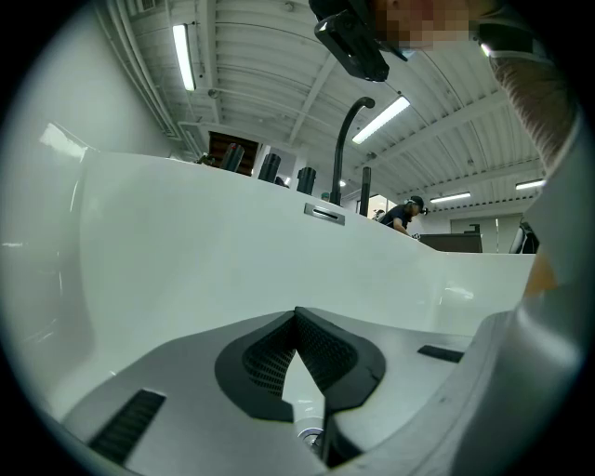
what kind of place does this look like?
it looks like a big indoor workspace with a white beamed ceiling and long lights.
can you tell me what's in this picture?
a wrist or gripper camera view from inside a white tub, with a grey and black gripper in front, black fixtures along the rim and a person in a dark cap in the background.
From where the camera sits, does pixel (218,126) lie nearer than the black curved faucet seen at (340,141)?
No.
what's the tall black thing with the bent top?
a black faucet
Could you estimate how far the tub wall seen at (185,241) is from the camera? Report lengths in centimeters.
22.7 centimeters.
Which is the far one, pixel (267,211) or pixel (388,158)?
Pixel (388,158).
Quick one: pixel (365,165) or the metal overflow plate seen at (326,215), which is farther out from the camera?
Pixel (365,165).
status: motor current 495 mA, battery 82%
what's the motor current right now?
the motor current is 495 mA.
